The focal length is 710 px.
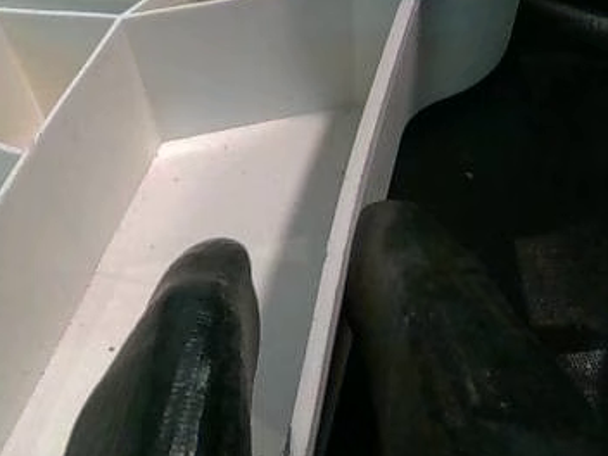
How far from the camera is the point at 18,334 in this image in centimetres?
11.7

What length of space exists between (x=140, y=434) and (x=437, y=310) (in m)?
0.03

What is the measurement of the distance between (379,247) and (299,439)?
23mm

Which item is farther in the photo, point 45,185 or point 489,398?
point 45,185

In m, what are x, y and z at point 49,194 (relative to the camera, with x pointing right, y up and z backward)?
(-0.046, 0.006, -0.124)

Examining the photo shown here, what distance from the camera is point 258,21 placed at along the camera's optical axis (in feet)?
0.47

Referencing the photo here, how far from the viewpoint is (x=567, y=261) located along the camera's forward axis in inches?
5.01

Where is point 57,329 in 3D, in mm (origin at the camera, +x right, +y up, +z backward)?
(-45, -19, -128)

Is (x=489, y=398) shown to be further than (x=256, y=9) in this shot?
No

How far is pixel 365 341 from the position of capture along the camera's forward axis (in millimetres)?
83

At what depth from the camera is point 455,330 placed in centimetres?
6.9

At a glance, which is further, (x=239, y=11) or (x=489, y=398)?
(x=239, y=11)

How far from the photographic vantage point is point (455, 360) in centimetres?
6.7

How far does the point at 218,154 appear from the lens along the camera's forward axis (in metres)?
0.16

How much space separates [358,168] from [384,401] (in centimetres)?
4.0

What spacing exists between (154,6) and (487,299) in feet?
0.34

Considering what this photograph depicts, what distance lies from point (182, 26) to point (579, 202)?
0.08 meters

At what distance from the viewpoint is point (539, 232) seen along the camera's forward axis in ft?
0.43

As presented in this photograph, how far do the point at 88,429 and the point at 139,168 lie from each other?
0.318 ft

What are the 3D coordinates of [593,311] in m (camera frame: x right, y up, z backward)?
(0.047, -0.013, -0.121)

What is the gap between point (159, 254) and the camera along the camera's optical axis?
0.14m
